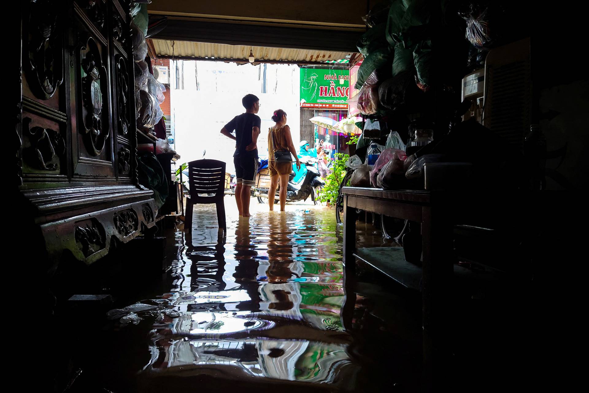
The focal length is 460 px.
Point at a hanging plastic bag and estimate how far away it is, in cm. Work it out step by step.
Position in the image: (423, 64)
Endpoints: (423, 40), (424, 91)
Span in pixels = sqrt((424 - 423)**2 + (91 - 40)**2) = 51 px
Physical span ~ 40.1 cm
Distance = focal length * physical span / span in pixels = 460 * 40.1 / 51 = 361.7 cm
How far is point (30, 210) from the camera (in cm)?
168.5
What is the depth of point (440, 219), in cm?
197.6
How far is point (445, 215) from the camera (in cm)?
197.2
